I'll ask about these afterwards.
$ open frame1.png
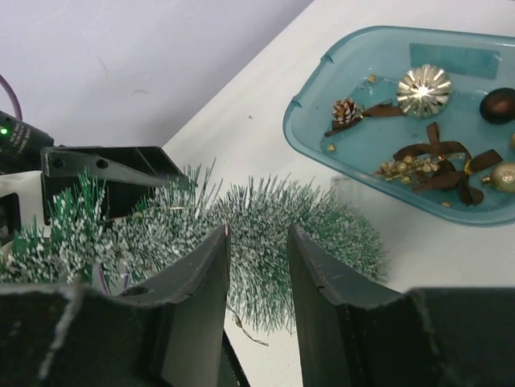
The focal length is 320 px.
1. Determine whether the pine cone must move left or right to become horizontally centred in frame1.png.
Left.
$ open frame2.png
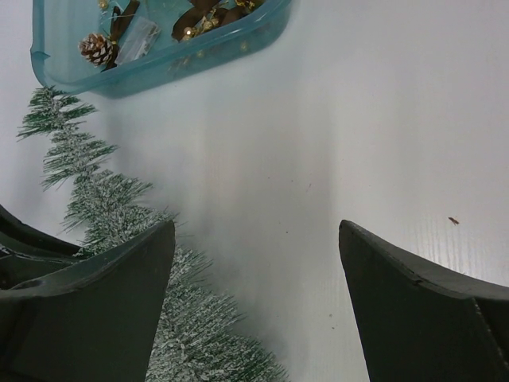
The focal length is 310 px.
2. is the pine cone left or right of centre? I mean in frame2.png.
Left.
